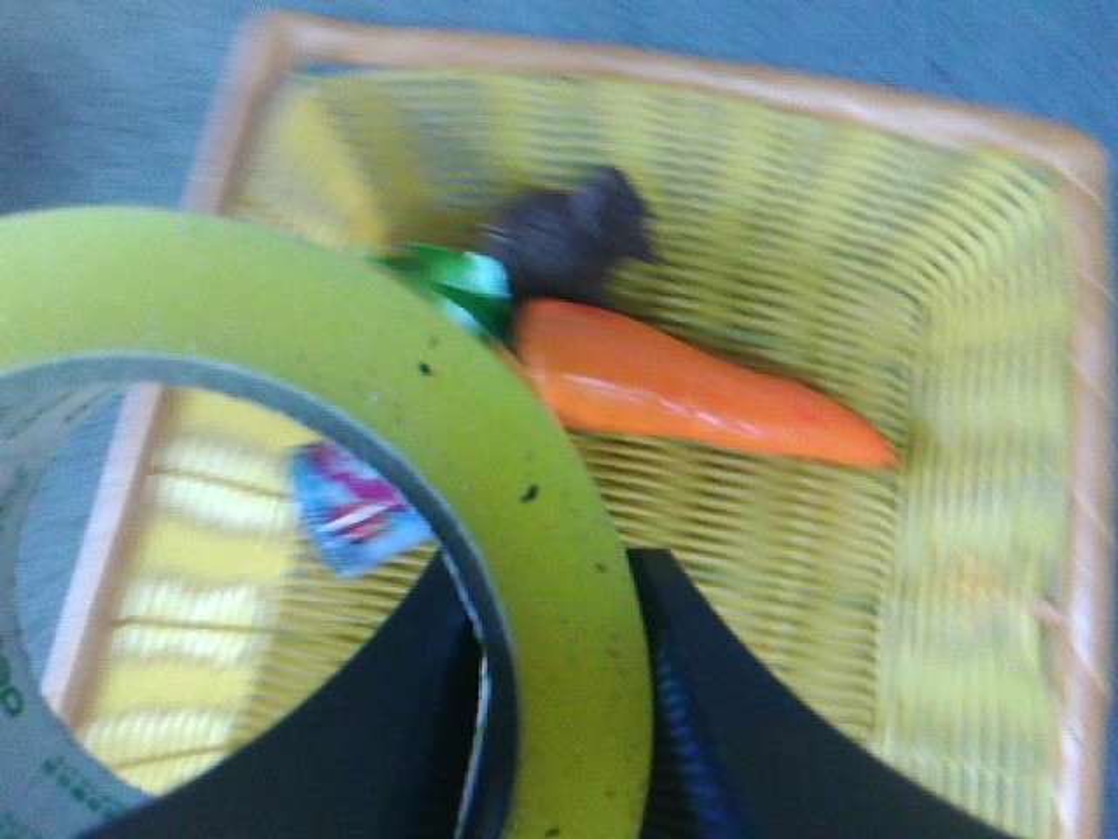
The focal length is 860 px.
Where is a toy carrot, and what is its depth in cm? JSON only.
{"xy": [607, 371], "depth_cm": 28.1}
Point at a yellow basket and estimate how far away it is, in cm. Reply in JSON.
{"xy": [895, 249], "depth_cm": 32.2}
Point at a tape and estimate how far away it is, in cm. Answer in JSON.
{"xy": [117, 296], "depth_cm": 8.7}
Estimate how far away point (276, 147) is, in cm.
29.0
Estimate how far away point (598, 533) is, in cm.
9.1
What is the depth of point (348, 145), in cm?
31.2
